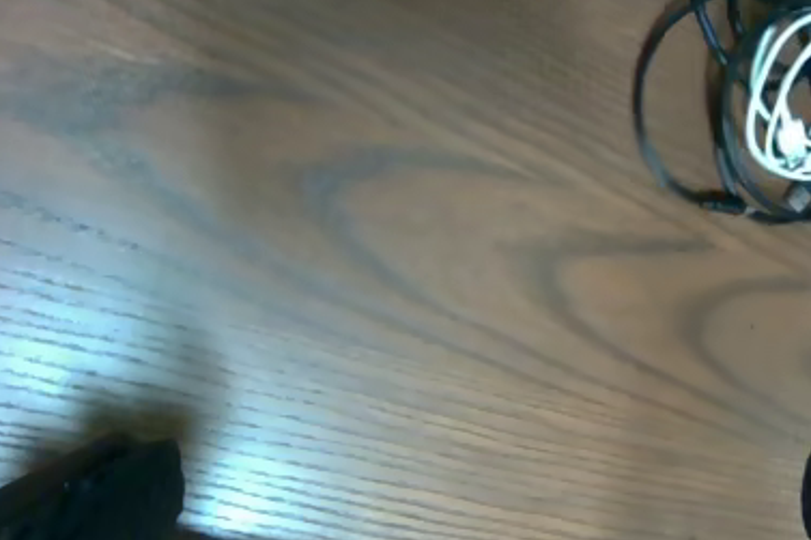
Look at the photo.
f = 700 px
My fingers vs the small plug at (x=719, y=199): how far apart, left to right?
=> Right 11.8 centimeters.
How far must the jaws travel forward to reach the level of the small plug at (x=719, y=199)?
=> 26.9 centimeters.
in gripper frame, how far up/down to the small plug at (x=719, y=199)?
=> Down 7.8 centimeters.
